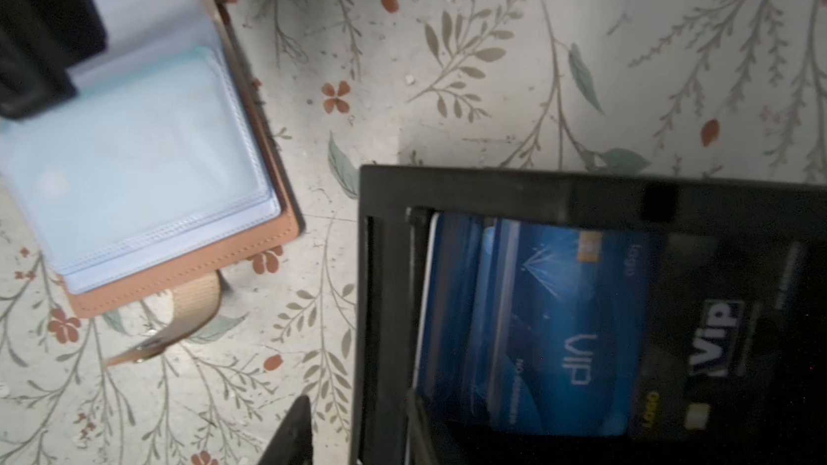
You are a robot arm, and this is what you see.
What about the blue VIP card seen at (549, 326), within 100 millimeters of the jaw tips?

yes

Does the holder seen at (135, 157) sit on the left-hand side of the gripper in this picture?

yes

How much reach is still needed along the approach axis to get level with the black VIP card seen at (719, 347)? Give it in mm. A rough figure will do.

about 37 millimeters

Is the black VIP card seen at (719, 347) located at the right of the gripper, in this picture?

yes

